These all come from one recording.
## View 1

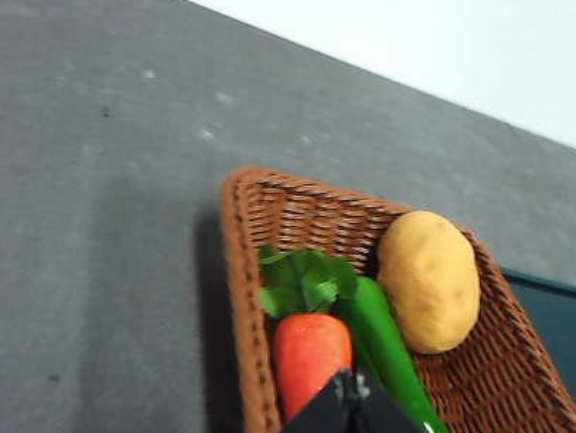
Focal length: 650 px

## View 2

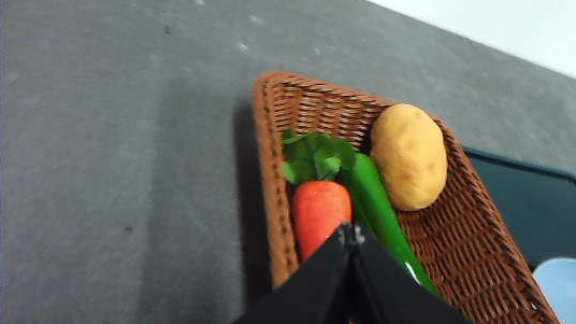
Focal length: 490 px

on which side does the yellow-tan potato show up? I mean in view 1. right
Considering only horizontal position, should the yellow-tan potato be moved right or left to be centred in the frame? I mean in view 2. left
